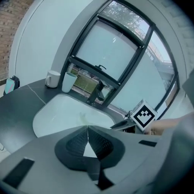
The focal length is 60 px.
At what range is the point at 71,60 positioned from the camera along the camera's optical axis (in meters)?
1.031

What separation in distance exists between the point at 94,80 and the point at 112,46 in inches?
38.34

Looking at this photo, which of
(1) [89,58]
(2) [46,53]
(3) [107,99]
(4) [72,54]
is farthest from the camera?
(3) [107,99]

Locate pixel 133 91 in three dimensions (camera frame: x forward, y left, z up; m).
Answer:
(1.710, -1.173, 0.186)

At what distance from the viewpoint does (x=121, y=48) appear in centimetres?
113.4

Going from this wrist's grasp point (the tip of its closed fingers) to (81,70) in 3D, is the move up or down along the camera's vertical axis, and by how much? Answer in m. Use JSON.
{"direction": "up", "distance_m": 0.700}

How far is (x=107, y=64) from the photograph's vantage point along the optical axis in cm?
130.3

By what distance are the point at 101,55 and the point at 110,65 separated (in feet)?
1.040

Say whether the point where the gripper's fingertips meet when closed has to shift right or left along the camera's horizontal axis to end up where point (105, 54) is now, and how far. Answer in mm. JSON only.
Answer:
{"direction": "right", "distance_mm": 226}

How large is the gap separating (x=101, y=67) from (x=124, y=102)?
1307mm

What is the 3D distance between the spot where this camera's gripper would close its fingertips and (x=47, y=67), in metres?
1.124

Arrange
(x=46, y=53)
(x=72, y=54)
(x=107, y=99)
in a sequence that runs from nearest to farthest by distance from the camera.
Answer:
(x=46, y=53)
(x=72, y=54)
(x=107, y=99)

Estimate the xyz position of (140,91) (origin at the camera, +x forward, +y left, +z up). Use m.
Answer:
(1.758, -1.488, 0.186)

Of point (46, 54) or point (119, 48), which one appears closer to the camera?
point (46, 54)

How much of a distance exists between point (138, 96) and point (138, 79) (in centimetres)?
62.4

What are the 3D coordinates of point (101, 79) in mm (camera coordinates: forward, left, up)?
(1296, -114, 406)

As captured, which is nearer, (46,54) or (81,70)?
(46,54)

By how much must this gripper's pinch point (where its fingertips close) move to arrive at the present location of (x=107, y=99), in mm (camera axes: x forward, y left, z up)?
(1570, -314, -29)

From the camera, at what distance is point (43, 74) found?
2.357 ft

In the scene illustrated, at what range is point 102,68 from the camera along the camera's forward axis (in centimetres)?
132.3

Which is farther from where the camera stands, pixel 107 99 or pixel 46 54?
pixel 107 99

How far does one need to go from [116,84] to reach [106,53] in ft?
2.598

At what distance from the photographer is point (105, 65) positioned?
4.302ft

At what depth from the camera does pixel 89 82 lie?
1.453 m

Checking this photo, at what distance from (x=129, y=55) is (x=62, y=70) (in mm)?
1722

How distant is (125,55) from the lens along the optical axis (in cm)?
122.2

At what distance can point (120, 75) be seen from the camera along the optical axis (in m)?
1.454
